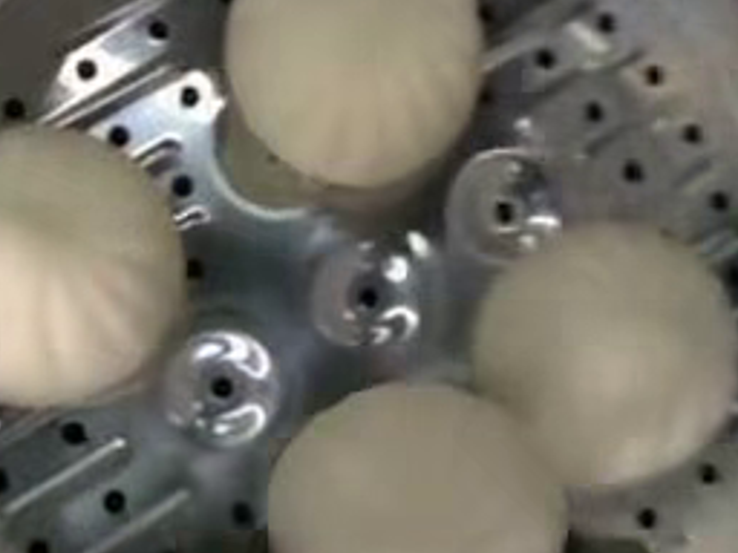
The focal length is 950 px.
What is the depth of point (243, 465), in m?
0.277
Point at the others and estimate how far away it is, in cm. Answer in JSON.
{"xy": [36, 263], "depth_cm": 22.7}
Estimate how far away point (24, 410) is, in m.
0.272
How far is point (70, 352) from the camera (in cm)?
23.5
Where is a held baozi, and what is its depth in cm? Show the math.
Location: (413, 514)
Opposite edges: (269, 509), (566, 509)
Apparent size = 566 - 269 = 297 px
Physical size: about 7.1 cm
Depth = focal length * physical size / apparent size = 950 * 7.1 / 297 = 22.7 cm
